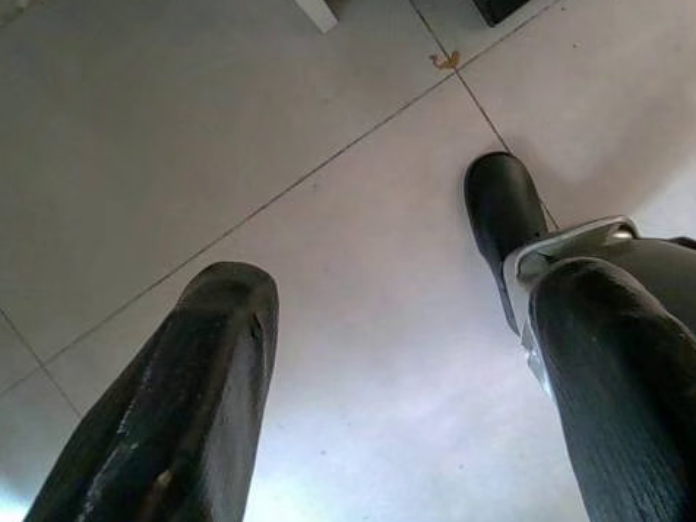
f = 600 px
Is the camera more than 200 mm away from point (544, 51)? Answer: Yes.
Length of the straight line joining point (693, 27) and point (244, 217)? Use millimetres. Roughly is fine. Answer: ~467 mm.
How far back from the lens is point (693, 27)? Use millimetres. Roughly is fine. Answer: ~532 mm.
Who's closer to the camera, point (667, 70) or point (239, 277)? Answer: Point (239, 277).
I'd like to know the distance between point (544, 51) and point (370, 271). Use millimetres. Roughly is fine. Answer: ~272 mm.
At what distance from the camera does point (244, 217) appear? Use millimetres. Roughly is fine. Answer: ~626 mm.
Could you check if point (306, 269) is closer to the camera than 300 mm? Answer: No.
